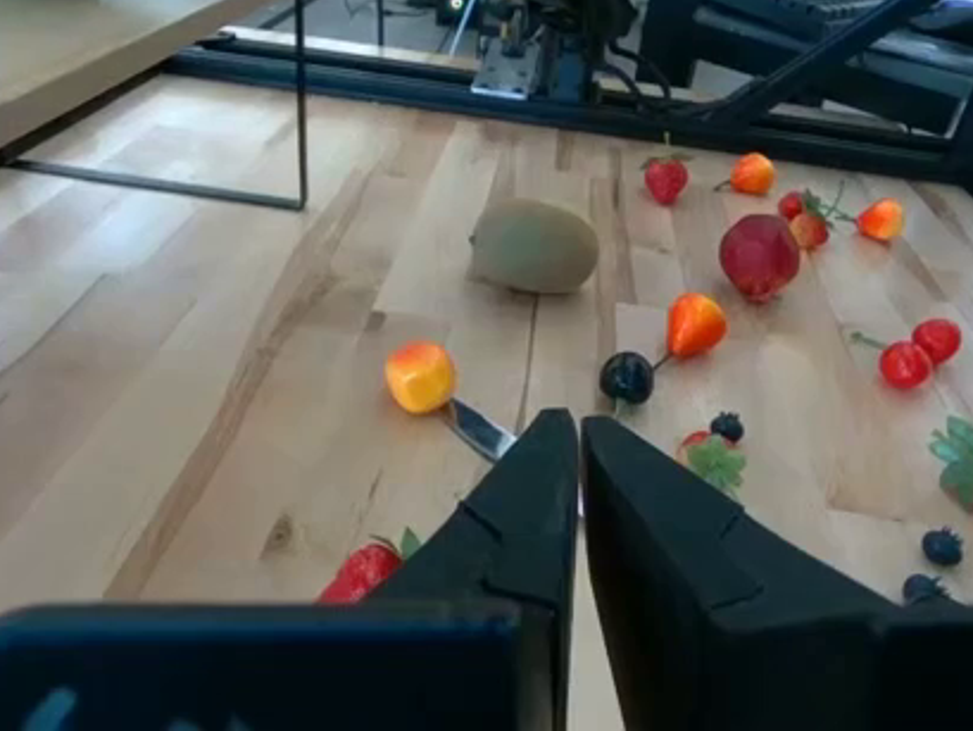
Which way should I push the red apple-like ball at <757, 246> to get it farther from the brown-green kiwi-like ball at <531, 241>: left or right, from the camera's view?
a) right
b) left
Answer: a)
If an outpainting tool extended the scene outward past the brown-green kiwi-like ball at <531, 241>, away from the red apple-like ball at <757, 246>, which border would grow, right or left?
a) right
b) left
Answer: b)
